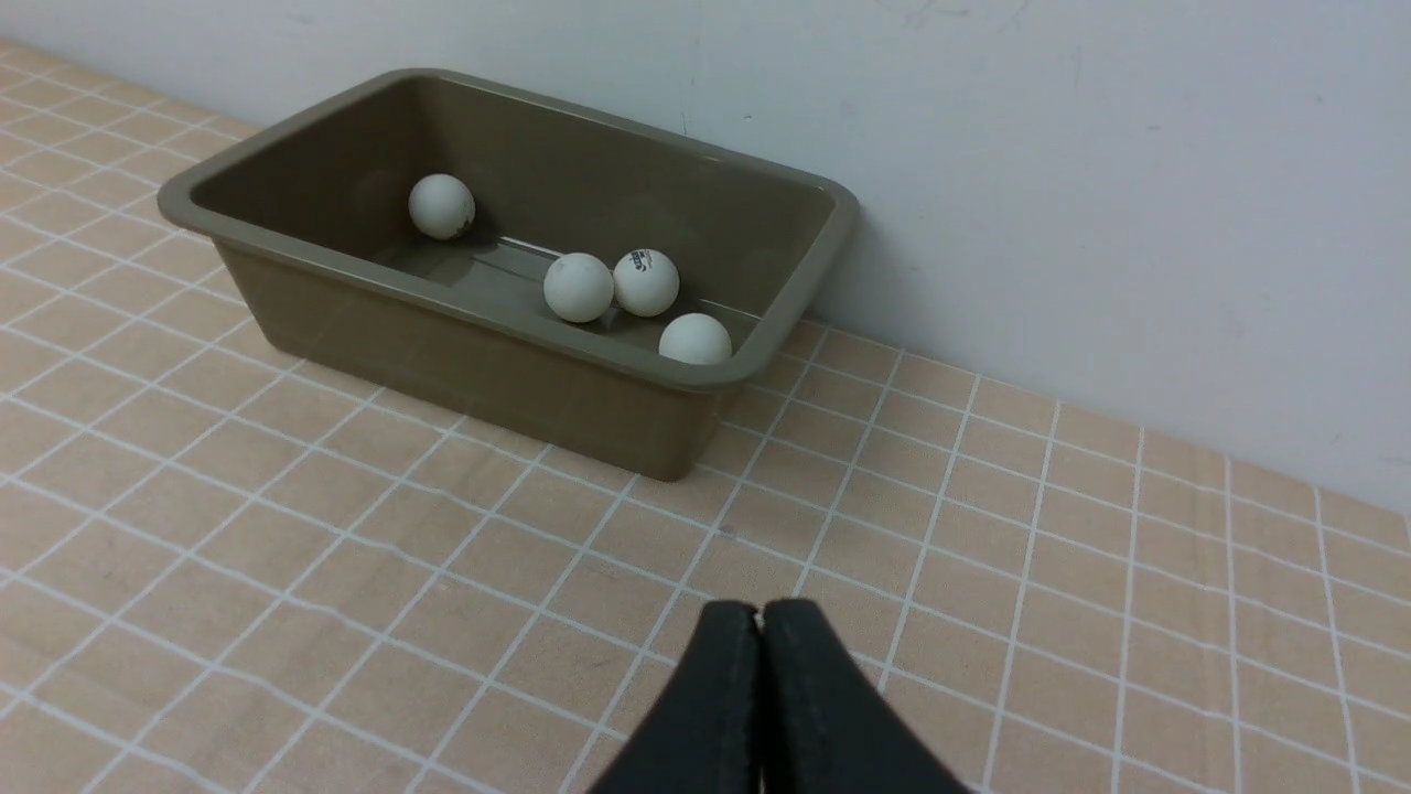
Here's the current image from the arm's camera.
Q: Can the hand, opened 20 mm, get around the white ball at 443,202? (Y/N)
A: N
